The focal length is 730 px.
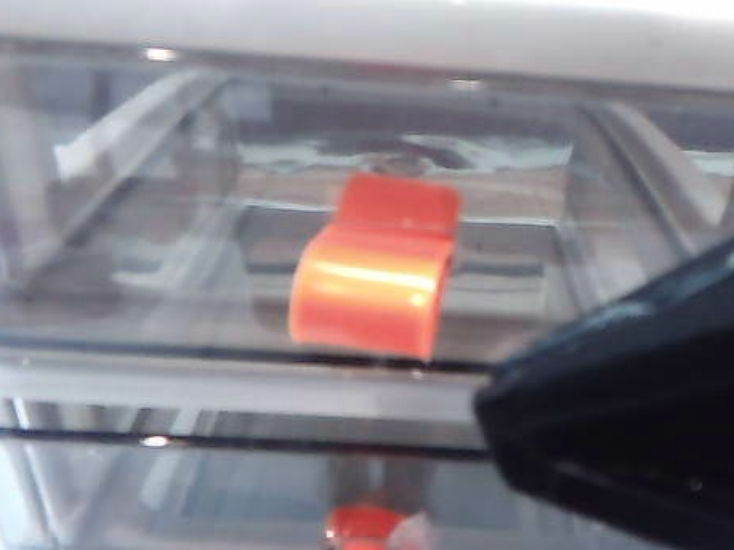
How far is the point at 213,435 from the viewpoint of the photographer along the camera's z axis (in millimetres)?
106

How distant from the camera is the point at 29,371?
100 millimetres

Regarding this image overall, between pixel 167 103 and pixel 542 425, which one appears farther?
pixel 167 103

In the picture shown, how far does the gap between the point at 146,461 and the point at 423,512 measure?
1.61 inches

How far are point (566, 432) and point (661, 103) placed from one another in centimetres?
4.3

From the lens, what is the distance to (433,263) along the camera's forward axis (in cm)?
8.4

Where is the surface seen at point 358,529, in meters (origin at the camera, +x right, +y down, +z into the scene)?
(-0.001, 0.037, 0.106)

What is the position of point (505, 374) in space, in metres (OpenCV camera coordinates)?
(0.013, 0.009, 0.068)

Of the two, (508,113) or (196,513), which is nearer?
(508,113)

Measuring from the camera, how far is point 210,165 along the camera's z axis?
0.290 feet

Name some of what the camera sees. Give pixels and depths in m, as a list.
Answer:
- drawer (148, 513): 0.112 m

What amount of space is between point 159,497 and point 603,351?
77 mm

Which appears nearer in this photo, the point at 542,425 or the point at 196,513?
the point at 542,425

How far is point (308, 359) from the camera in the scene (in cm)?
9.6

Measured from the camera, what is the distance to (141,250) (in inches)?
3.69

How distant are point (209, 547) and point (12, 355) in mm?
41

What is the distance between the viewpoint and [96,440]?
106 mm

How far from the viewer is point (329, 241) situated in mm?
86
